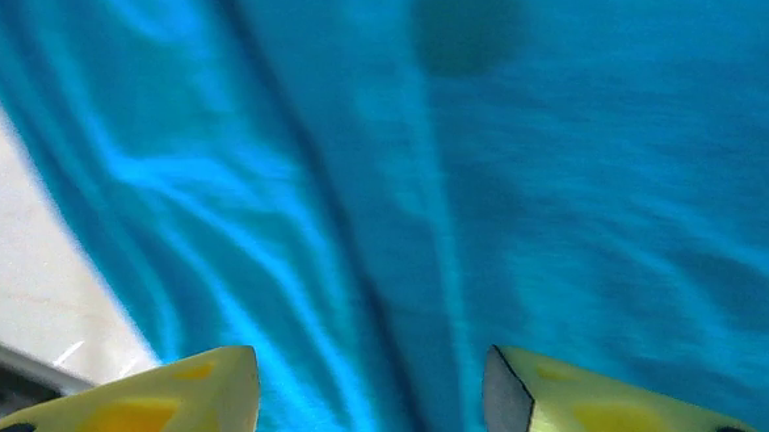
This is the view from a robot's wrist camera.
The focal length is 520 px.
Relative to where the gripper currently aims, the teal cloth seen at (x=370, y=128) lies 0.0 in left and 1.3 in up.
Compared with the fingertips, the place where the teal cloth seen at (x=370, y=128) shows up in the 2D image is higher.
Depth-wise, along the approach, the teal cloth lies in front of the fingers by 1.6 in.
